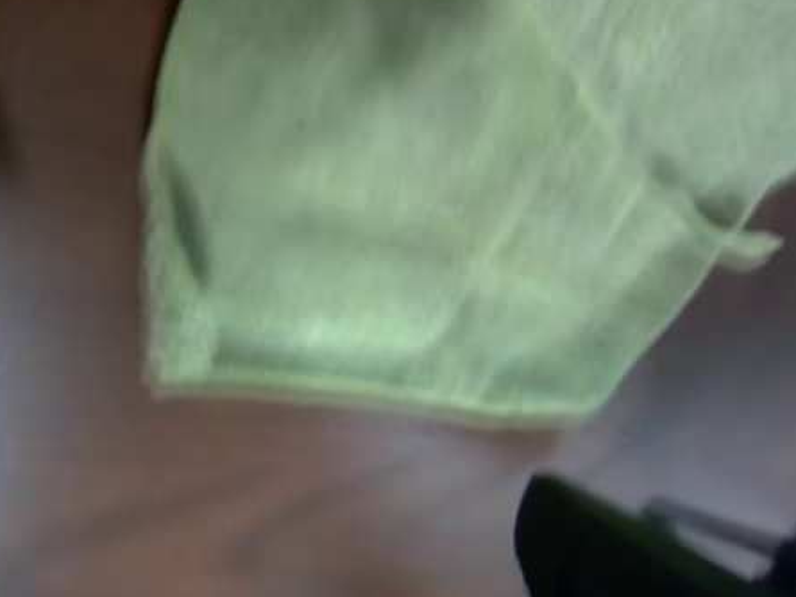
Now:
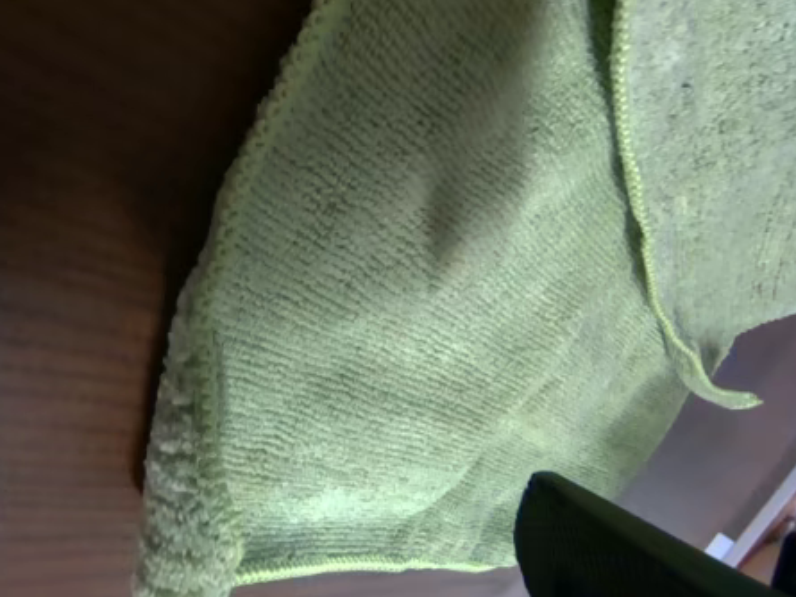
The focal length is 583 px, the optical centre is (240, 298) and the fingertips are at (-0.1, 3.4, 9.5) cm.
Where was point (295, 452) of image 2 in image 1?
[272, 277]
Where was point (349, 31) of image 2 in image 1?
out of view
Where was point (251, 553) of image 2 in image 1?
[249, 357]
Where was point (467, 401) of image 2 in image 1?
[434, 242]
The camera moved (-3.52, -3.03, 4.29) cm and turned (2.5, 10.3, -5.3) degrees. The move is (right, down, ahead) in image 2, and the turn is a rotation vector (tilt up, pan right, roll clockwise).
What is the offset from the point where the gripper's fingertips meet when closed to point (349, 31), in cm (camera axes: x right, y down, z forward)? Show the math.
Match in image 1: out of view, so can't triangulate
Depth ~ 9.4 cm
Right of the camera = (x - centre x) * depth / focal length = (349 - 240) * 9.4 / 583 = 1.8 cm
Down from the camera = (y - centre y) * depth / focal length = (31 - 298) * 9.4 / 583 = -4.3 cm
From the fingertips = (right, down, depth) - fingertips = (1.8, -4.3, 9.4) - (-0.1, 3.4, 9.5) = (1.9, -7.7, -0.1) cm
Between the fingers? no
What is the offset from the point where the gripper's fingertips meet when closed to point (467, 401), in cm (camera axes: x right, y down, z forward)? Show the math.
Match in image 1: (434, 242)
Lens distortion: small
With the camera's turn undone = (434, 242) rotated by (-2.5, -10.3, 5.3) degrees = (326, 282)
Shift in x = 326 - 467 = -141 px
Pixels from centre = 326 - 240 = 86 px
Depth = (focal length * move right - pixels from centre * move ahead) / shift = (583 * (-3.52) - 86 * 4.29) / (-141) = (-2052.16 - 368.94) / (-141) = -2421.1 / (-141) = 17.2 cm
Right of the camera = (x - centre x) * depth / focal length = (467 - 240) * 17.2 / 583 = 6.7 cm
Down from the camera = (y - centre y) * depth / focal length = (401 - 298) * 17.2 / 583 = 3.0 cm
From the fingertips = (right, down, depth) - fingertips = (6.7, 3.0, 17.2) - (-0.1, 3.4, 9.5) = (6.8, -0.4, 7.7) cm
Between the fingers? no
